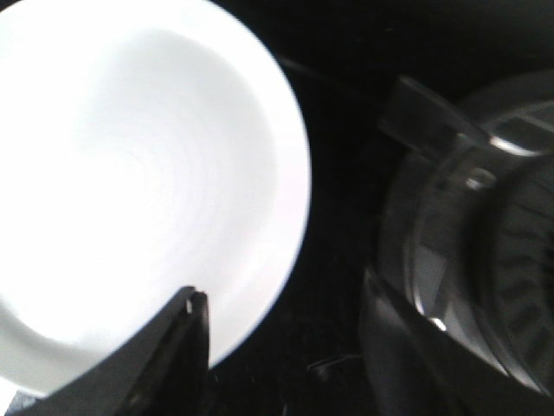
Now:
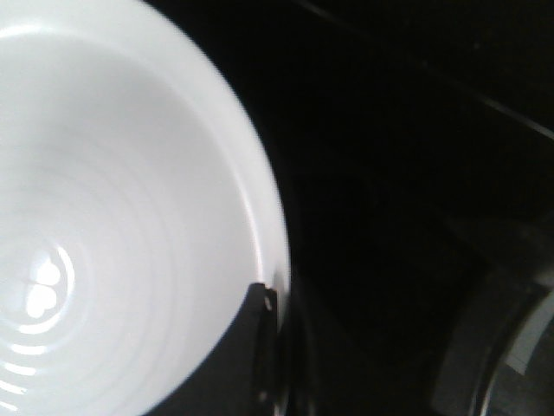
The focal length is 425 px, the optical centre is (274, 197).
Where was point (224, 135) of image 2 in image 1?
[245, 84]
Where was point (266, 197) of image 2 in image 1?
[273, 116]
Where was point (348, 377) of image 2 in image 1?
on the gripper
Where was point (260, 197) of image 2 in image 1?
[269, 117]
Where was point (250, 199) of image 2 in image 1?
[263, 120]
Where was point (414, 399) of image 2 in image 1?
on the gripper
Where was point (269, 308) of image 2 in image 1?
on the gripper
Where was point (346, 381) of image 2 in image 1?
on the gripper
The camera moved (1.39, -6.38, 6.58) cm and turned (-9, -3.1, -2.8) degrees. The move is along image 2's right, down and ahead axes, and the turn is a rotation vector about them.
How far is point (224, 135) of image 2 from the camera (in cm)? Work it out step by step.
In image 1: (245, 84)
Lens distortion: small
Without the rotation = (245, 84) rotated by (9, 3.1, 2.8) degrees = (275, 8)
Shift in y = 8 - 135 = -127 px
Pixels from centre = 8 - 197 = -189 px
Depth = (focal length · move down - pixels from centre · move ahead) / shift = (425 · (-6.38) - (-189) · 6.58) / (-127) = (-2711.5 - (-1243.62)) / (-127) = -1467.88 / (-127) = 11.6 cm
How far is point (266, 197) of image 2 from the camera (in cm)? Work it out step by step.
In image 1: (273, 116)
Lens distortion: small
Without the rotation = (273, 116) rotated by (9, 3.1, 2.8) degrees = (302, 45)
Shift in y = 45 - 197 = -152 px
Pixels from centre = 45 - 197 = -152 px
Depth = (focal length · move down - pixels from centre · move ahead) / shift = (425 · (-6.38) - (-152) · 6.58) / (-152) = (-2711.5 - (-1000.16)) / (-152) = -1711.34 / (-152) = 11.3 cm
